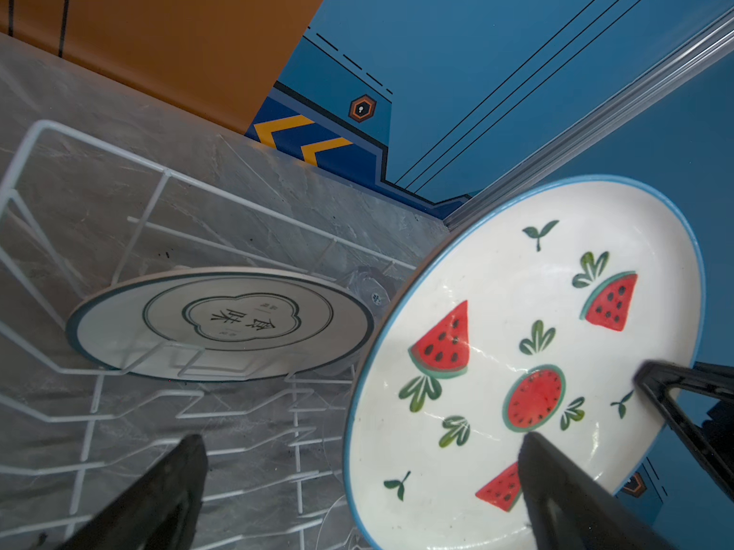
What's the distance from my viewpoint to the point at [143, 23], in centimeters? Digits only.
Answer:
33.0
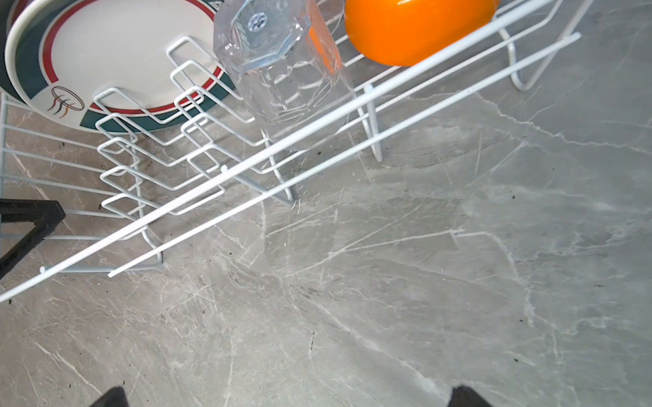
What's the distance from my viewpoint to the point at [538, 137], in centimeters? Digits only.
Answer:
25.0
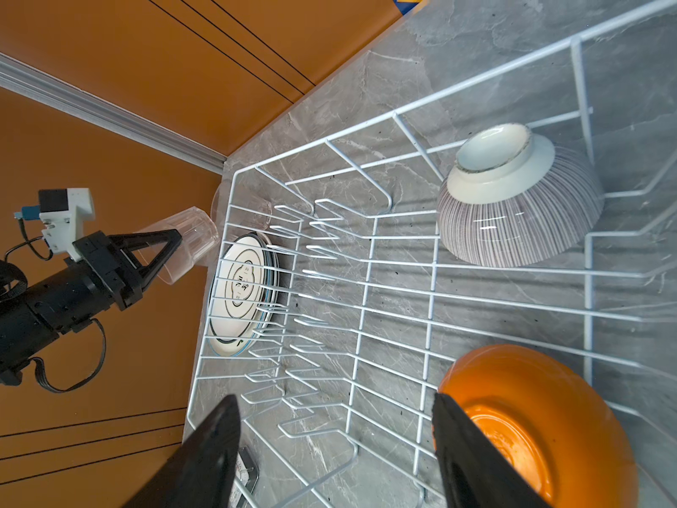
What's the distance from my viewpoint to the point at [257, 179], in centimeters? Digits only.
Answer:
62.9
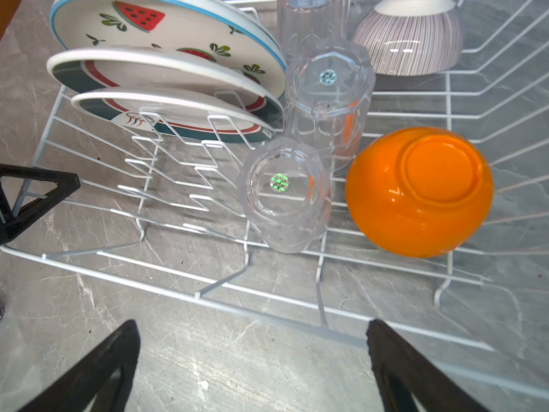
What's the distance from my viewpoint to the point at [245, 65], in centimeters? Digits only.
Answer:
17.0
